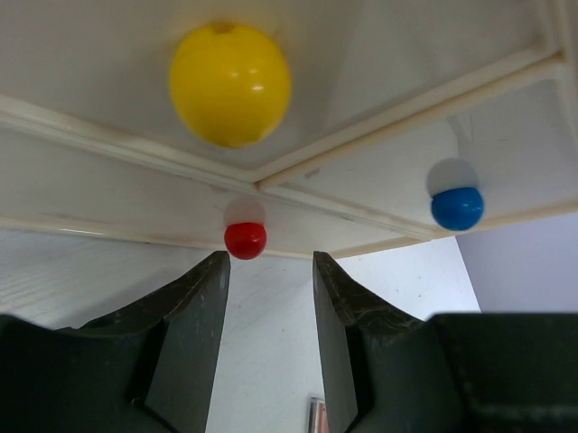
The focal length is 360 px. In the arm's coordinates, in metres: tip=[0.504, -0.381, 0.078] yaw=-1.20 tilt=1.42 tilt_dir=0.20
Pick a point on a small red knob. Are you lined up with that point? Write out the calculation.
Small red knob: at (245, 240)
Going straight down, the gripper lands at: (246, 267)
Offset right in the image ≈ -0.007 m
Offset up in the image ≈ 0.009 m
Image right, in the arm's axes = (cos(yaw), sin(yaw)) = (cos(-1.20), sin(-1.20)) = (0.362, -0.932)
Image up, in the arm's axes = (-sin(yaw), cos(yaw)) = (0.932, 0.362)
Move = offset right * image right + offset up * image up = -0.007 * (0.362, -0.932) + 0.009 * (0.932, 0.362) = (0.006, 0.010) m
New position = tip + move = (0.504, -0.381) + (0.006, 0.010) = (0.510, -0.371) m
Length of the move = sqrt(0.006^2 + 0.010^2) = 0.012 m
Lined up (within 0.02 m)? 0.012 < 0.02, so yes
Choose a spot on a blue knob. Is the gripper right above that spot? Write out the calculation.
Blue knob: at (456, 207)
Going straight down, the gripper lands at: (246, 267)
Offset right in the image ≈ 0.026 m
Offset up in the image ≈ 0.010 m
Image right, in the arm's axes = (cos(yaw), sin(yaw)) = (cos(-1.20), sin(-1.20)) = (0.362, -0.932)
Image up, in the arm's axes = (-sin(yaw), cos(yaw)) = (0.932, 0.362)
Move = offset right * image right + offset up * image up = 0.026 * (0.362, -0.932) + 0.010 * (0.932, 0.362) = (0.019, -0.021) m
New position = tip + move = (0.504, -0.381) + (0.019, -0.021) = (0.523, -0.402) m
Length of the move = sqrt(0.019^2 + (-0.021)^2) = 0.028 m
Lined up (within 0.02 m)? 0.028 >= 0.02, so no
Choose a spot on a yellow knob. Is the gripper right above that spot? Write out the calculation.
Yellow knob: at (230, 84)
Going straight down, the gripper lands at: (246, 267)
Offset right in the image ≈ -0.077 m
Offset up in the image ≈ -0.008 m (measured parallel to the ground, though from here the point appears above the landing spot)
Image right, in the arm's axes = (cos(yaw), sin(yaw)) = (cos(-1.20), sin(-1.20)) = (0.362, -0.932)
Image up, in the arm's axes = (-sin(yaw), cos(yaw)) = (0.932, 0.362)
Move = offset right * image right + offset up * image up = -0.077 * (0.362, -0.932) + (-0.008) * (0.932, 0.362) = (-0.035, 0.069) m
New position = tip + move = (0.504, -0.381) + (-0.035, 0.069) = (0.469, -0.312) m
Length of the move = sqrt((-0.035)^2 + 0.069^2) = 0.077 m
Lined up (within 0.02 m)? 0.077 >= 0.02, so no
